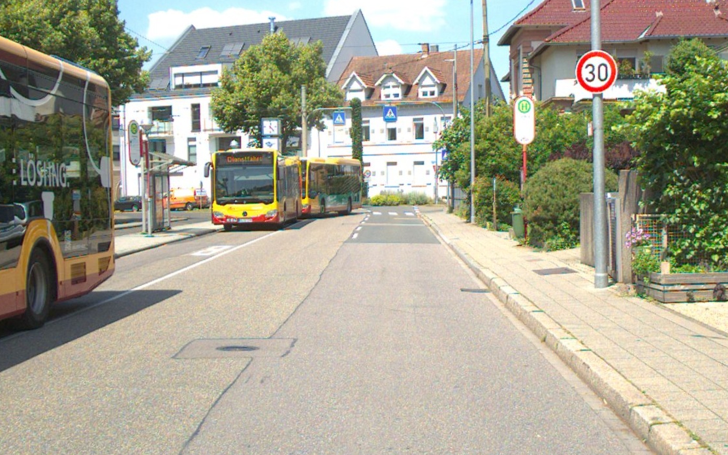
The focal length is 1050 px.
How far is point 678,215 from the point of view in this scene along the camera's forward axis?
14.3 m

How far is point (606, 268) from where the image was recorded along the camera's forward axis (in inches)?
693

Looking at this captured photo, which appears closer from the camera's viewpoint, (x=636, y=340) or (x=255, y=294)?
(x=636, y=340)

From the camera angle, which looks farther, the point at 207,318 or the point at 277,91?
the point at 277,91

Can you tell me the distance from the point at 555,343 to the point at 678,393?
11.4 ft

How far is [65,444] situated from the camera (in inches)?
270

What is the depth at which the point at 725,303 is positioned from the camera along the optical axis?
1310 centimetres

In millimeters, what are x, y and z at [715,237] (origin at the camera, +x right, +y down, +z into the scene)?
(4827, 141, 14306)

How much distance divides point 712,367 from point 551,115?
33.8 meters

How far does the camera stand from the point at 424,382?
885 cm

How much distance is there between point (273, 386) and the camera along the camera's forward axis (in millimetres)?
8815

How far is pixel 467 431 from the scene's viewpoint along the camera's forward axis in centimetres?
711

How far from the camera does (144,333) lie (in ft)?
40.1

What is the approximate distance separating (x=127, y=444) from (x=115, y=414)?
1041 mm

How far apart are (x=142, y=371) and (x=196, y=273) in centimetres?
1165

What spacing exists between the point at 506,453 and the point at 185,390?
3.14 meters

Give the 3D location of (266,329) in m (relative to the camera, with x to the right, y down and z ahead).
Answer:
(-1.14, 1.14, 12.34)

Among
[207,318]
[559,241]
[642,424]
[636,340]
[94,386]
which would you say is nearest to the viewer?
[642,424]

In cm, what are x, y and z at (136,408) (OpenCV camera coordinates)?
(-169, 128, 791)

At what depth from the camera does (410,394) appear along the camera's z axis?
8.42 meters

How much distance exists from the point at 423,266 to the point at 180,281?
5781 mm

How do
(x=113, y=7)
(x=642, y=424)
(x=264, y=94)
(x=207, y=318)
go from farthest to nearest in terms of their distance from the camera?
1. (x=264, y=94)
2. (x=113, y=7)
3. (x=207, y=318)
4. (x=642, y=424)

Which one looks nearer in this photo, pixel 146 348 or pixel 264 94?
pixel 146 348
